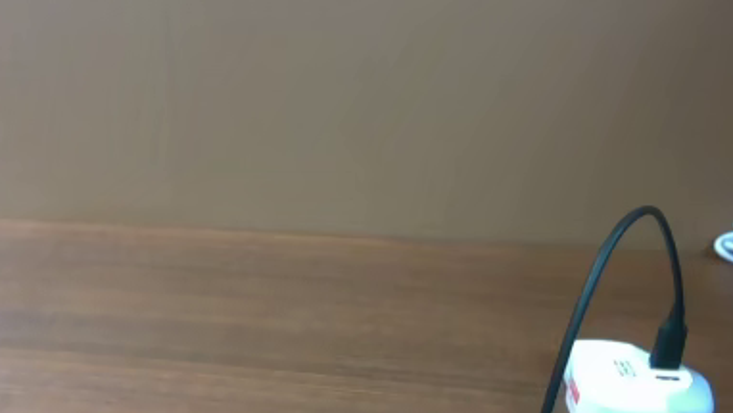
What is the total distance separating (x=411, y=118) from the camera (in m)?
0.599

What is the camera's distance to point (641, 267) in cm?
59.5

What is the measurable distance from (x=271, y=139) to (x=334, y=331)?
0.735 feet

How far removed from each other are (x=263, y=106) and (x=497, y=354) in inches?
12.48

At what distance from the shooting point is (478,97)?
589 millimetres

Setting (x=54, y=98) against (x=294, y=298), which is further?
(x=54, y=98)

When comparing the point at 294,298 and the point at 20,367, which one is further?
the point at 294,298

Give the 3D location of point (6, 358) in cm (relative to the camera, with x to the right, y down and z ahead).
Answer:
(-25.5, 10.7, 41.8)

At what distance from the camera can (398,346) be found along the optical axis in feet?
1.493

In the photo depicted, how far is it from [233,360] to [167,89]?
0.964ft

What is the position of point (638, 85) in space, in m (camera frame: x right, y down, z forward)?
(0.242, -0.107, 0.581)

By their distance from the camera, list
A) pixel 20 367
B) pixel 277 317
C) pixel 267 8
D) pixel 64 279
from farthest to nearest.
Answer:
pixel 267 8
pixel 64 279
pixel 277 317
pixel 20 367

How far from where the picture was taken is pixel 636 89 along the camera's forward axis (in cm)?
58.2

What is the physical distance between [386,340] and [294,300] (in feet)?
0.310

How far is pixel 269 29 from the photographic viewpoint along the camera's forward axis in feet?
1.884

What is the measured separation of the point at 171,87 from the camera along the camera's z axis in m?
0.597

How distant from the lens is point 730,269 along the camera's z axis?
1.961ft

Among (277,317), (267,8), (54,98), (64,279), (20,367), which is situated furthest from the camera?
(54,98)

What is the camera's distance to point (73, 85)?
600 mm

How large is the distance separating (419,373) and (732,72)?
395 millimetres

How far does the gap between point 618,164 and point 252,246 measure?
360mm

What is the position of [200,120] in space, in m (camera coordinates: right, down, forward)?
(-0.163, -0.083, 0.607)

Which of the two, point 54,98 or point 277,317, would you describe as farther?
point 54,98
